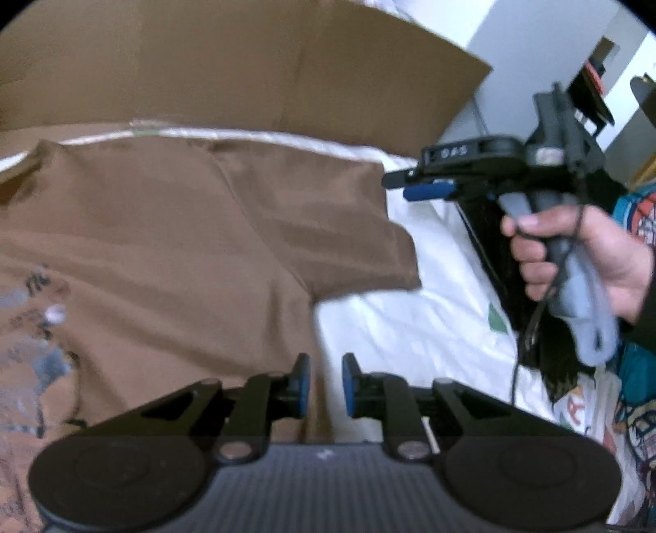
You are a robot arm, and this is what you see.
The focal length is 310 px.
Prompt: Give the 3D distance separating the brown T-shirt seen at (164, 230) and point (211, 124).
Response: roughly 0.211m

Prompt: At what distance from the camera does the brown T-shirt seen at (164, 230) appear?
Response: roughly 0.201m

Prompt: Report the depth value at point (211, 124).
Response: roughly 0.328m

